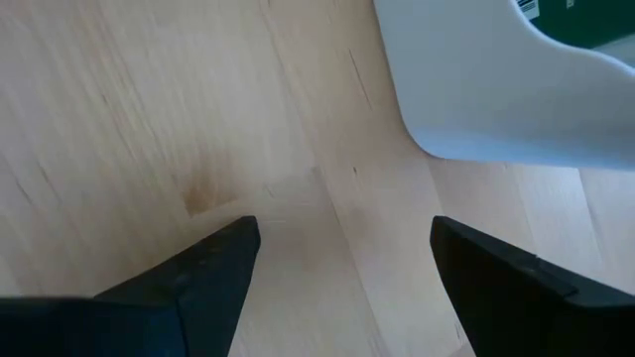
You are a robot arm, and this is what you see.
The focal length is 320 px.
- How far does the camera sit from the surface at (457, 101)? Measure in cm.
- About 9.7 centimetres
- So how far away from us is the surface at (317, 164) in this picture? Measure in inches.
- About 4.6 inches
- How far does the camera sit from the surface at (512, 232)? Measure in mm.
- About 151 millimetres
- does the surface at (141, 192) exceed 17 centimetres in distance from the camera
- Nope
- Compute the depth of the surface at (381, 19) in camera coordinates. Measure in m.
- About 0.123 metres
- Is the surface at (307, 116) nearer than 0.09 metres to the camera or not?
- Nope
